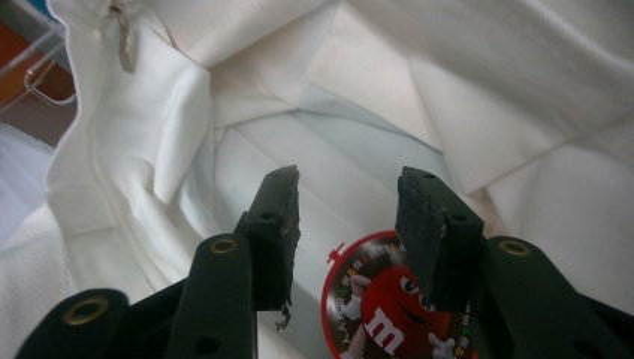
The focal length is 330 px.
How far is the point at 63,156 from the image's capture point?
0.520ft

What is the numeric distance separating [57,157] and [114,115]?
0.126 feet

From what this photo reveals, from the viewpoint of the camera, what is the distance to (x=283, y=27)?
0.21 metres

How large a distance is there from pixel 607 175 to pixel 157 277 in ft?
0.70

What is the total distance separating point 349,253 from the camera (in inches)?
5.45

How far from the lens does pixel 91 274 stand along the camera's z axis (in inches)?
6.21

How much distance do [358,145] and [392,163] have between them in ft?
0.09

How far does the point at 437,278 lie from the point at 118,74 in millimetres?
188

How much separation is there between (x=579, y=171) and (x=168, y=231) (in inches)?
7.77

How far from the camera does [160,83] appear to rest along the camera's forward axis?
178 millimetres

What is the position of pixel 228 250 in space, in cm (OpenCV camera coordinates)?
(-1.9, 1.5, 6.9)

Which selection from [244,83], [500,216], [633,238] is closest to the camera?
[633,238]

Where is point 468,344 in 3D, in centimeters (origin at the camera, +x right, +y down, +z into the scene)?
(5.2, 5.7, 11.1)

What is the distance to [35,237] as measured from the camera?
0.13 meters

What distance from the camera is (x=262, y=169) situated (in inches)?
9.06

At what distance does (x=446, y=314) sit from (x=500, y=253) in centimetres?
6.1

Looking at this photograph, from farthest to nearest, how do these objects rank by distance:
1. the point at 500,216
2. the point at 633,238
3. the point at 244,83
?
the point at 244,83 > the point at 500,216 > the point at 633,238

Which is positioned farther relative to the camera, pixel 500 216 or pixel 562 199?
pixel 500 216

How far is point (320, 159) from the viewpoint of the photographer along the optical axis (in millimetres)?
232

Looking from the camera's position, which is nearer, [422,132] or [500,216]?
[500,216]

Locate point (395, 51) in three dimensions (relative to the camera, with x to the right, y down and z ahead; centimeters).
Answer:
(5.2, -8.4, 21.3)

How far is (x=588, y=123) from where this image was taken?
0.14 metres

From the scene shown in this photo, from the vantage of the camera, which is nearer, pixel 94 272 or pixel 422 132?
pixel 94 272
